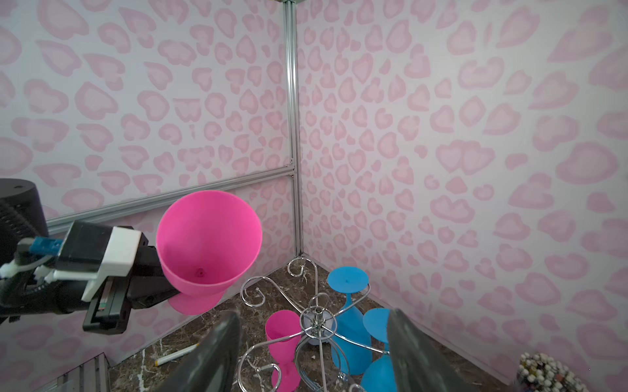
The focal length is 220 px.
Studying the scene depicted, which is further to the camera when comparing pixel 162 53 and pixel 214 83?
pixel 214 83

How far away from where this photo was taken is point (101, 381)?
563mm

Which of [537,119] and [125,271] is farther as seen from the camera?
[537,119]

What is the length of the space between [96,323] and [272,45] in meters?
0.857

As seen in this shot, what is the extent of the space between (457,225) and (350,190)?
0.344m

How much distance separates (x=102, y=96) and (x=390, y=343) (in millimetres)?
743

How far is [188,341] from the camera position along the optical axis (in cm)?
65.4

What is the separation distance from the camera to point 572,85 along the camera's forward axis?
1.297 feet

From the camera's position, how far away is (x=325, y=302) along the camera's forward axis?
0.780 meters

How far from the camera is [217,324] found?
0.272 ft

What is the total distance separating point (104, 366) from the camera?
0.594 meters

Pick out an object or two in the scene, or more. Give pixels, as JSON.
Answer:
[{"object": "pink wine glass", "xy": [207, 244]}]

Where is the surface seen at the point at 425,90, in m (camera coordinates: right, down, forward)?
(0.290, -0.255, 0.564)

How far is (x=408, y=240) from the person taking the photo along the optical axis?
68.4 centimetres

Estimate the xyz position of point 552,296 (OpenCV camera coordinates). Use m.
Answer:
(0.520, 0.201, 0.474)

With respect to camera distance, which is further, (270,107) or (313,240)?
(313,240)

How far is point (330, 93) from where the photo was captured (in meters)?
0.768

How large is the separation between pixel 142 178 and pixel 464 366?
3.251ft
